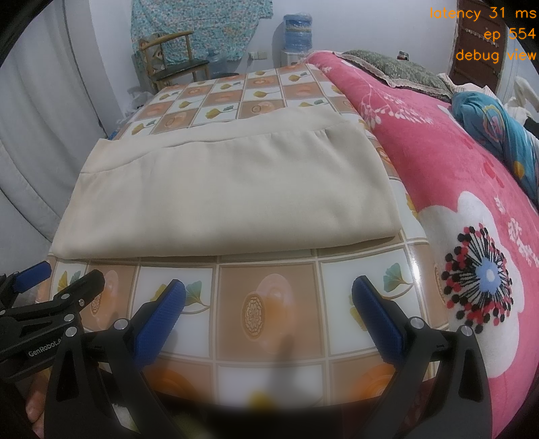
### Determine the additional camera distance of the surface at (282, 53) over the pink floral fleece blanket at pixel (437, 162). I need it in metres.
1.185

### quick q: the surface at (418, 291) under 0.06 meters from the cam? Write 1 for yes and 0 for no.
0

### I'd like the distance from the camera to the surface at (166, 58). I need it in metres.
1.291

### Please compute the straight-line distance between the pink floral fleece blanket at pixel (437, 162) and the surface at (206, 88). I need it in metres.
0.610

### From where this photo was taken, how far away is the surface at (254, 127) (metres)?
0.273

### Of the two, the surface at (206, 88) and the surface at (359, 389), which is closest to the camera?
surface at (359, 389)

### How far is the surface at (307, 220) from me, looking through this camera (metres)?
0.189

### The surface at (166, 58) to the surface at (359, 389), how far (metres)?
2.275

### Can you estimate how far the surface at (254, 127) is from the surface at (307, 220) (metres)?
0.168

